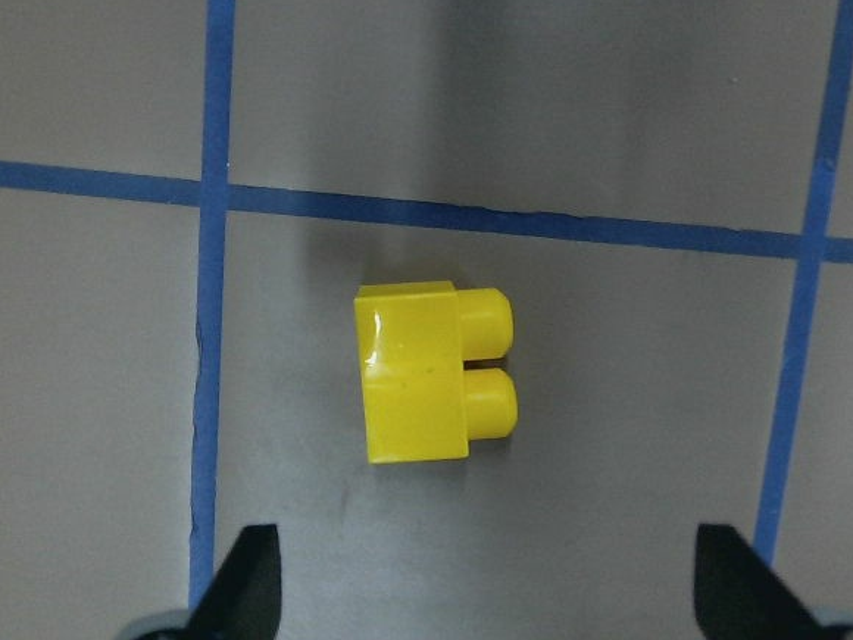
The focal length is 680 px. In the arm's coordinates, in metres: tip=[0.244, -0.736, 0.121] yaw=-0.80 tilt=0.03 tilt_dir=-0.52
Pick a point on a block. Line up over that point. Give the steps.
Block: pixel (428, 393)
Spot straight below the gripper: (467, 423)
Error right in the image ~ -0.014 m
Error up in the image ~ 0.012 m
Image right, in the arm's axes = (cos(yaw), sin(yaw)) = (cos(-0.80), sin(-0.80)) = (0.697, -0.717)
Image up, in the arm's axes = (-sin(yaw), cos(yaw)) = (0.717, 0.697)
Move = error right * image right + error up * image up = -0.014 * (0.697, -0.717) + 0.012 * (0.717, 0.697) = (-0.001, 0.018) m
New position = tip + move = (0.244, -0.736) + (-0.001, 0.018) = (0.243, -0.718) m
Length of the move = sqrt((-0.001)**2 + 0.018**2) = 0.018 m
Lined up before moving (within 0.02 m)? 0.018 < 0.02, so yes
